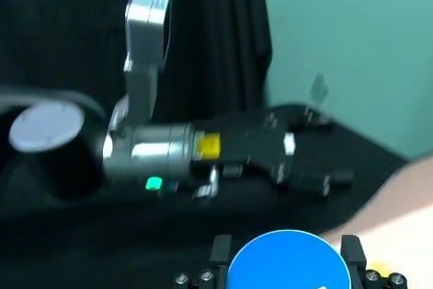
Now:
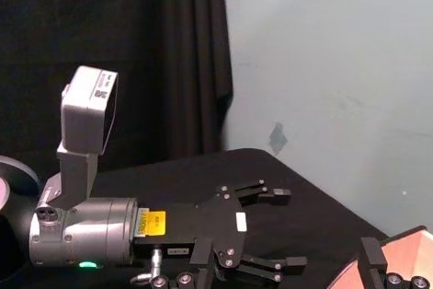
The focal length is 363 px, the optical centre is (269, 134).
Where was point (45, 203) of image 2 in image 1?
[114, 126]
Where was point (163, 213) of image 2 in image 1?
[217, 135]
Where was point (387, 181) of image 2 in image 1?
[432, 118]
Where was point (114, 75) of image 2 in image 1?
out of view
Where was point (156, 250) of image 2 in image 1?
[213, 169]
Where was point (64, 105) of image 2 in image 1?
[129, 20]
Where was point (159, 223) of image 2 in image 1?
[214, 145]
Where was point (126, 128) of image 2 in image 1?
[173, 89]
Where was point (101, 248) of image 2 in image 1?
[164, 166]
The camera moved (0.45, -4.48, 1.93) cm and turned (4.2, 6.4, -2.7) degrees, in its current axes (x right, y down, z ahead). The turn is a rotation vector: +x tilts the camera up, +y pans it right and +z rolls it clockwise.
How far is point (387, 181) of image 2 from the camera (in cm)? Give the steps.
Match in image 1: (432, 118)
Lens distortion: small
Corrected for the turn = (432, 118) rotated by (-4.2, -6.4, 2.7) degrees = (385, 151)
Parallax in y = 151 - 181 = -30 px
Pixels from centre = 151 - 134 = 17 px
Depth = (focal length · move down - pixels from centre · move ahead) / parallax = (363 · (-4.48) - 17 · 1.93) / (-30) = (-1626.24 - 32.81) / (-30) = -1659.05 / (-30) = 55.3 cm
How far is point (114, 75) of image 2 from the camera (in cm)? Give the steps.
Match in image 1: out of view, so can't triangulate
Depth ≈ 22.4 cm
